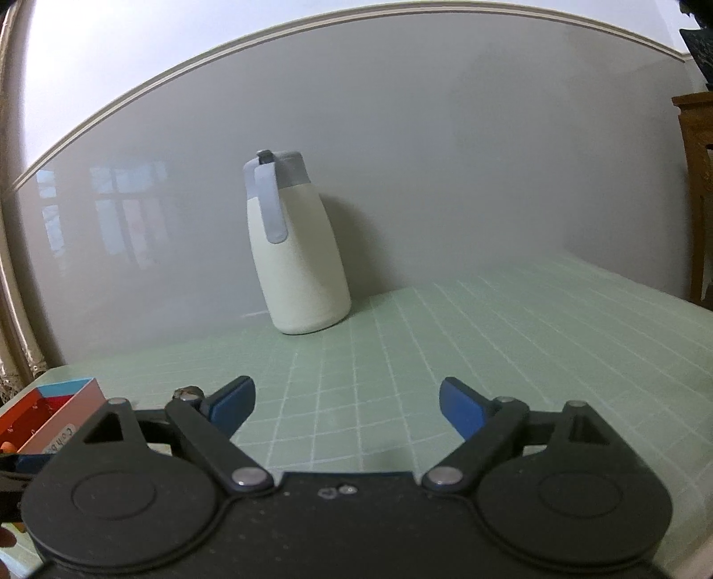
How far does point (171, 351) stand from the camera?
0.565 metres

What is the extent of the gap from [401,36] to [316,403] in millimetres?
638

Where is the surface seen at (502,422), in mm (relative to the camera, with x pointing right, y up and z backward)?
(41, -32, -78)

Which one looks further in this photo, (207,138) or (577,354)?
(207,138)

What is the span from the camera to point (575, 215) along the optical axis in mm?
549

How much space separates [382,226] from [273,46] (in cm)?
42.0

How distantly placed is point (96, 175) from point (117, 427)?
76.9 cm

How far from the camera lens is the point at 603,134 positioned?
1.623ft

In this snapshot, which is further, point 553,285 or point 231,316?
point 231,316

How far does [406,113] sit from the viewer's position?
0.517m

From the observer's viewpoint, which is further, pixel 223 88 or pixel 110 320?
pixel 110 320

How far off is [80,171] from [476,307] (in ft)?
2.880

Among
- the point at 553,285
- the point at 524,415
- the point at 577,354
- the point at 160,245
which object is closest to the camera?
the point at 524,415

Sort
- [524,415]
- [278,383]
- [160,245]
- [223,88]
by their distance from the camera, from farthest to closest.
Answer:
1. [160,245]
2. [223,88]
3. [278,383]
4. [524,415]

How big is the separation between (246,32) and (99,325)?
2.456ft

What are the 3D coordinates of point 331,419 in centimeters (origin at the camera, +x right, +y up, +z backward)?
(-1.5, -10.2, -28.1)

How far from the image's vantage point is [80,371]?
1.870 feet

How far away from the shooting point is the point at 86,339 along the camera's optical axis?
66.1cm

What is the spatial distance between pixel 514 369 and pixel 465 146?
43.4 centimetres

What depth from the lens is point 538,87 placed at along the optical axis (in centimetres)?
48.2

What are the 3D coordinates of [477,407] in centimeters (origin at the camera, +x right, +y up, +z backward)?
(4.2, -3.4, -9.9)

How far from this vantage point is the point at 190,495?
1.86 inches

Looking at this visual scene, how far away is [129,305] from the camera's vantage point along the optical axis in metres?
0.631
